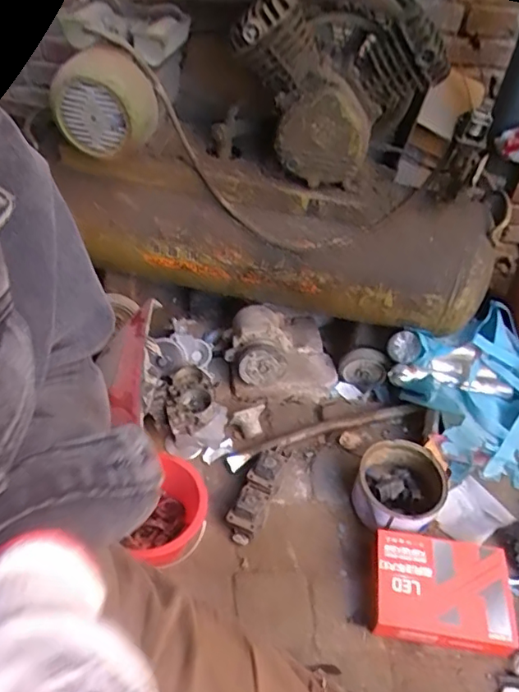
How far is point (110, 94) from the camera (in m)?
0.836
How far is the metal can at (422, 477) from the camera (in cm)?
98.4
